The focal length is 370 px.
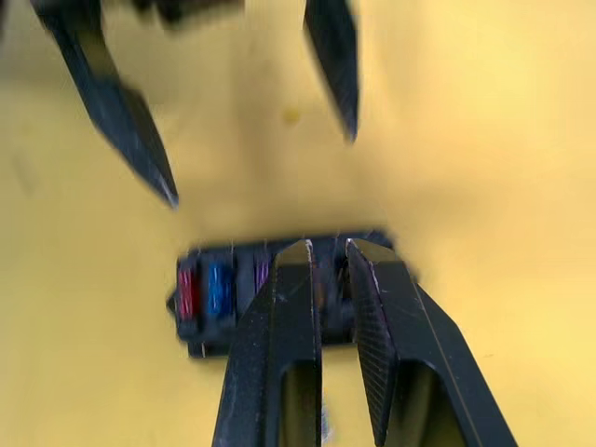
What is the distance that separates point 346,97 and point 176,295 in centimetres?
10.9

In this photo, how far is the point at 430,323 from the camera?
0.214 ft

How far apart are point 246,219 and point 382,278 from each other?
0.389 ft

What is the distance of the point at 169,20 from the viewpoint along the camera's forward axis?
0.147m

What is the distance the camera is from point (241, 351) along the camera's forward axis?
0.064 meters

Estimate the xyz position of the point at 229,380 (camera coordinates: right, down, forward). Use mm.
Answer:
(-11, 26, 60)

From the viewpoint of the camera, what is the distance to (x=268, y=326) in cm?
6.5

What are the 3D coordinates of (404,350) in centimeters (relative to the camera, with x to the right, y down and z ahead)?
(1.8, 2.1, 6.1)

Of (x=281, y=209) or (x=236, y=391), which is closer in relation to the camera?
(x=236, y=391)

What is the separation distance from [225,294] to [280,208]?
0.053 metres

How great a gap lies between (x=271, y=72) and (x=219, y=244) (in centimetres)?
10.2

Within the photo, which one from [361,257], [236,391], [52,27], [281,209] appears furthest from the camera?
[281,209]

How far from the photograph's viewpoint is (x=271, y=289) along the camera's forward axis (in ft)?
0.241

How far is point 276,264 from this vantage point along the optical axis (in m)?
0.081

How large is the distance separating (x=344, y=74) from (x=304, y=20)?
30mm

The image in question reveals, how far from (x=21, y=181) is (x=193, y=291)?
129 mm

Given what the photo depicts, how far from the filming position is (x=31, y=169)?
202 millimetres

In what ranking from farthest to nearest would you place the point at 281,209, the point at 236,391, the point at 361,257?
the point at 281,209 > the point at 361,257 > the point at 236,391

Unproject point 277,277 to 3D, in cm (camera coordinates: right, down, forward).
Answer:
(-0.4, 1.1, 7.5)

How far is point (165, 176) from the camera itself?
0.142 metres

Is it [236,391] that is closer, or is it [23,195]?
[236,391]

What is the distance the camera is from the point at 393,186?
0.593 ft
